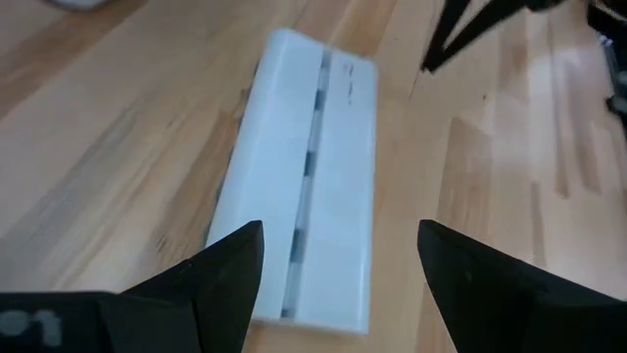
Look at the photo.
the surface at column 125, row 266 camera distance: 16 cm.
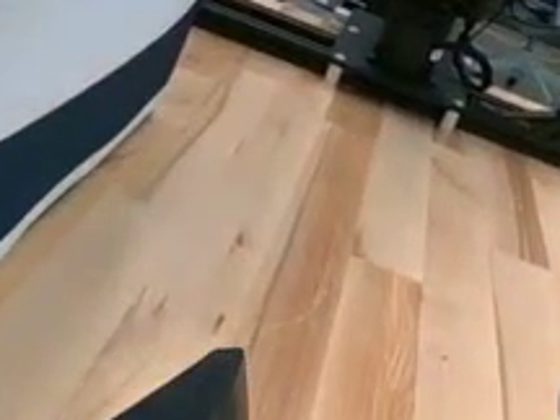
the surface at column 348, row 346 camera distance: 40 cm.
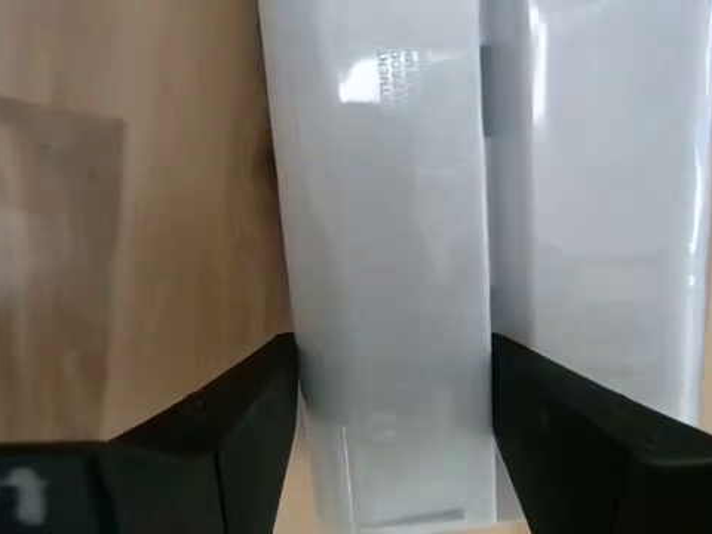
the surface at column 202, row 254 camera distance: 13 cm.
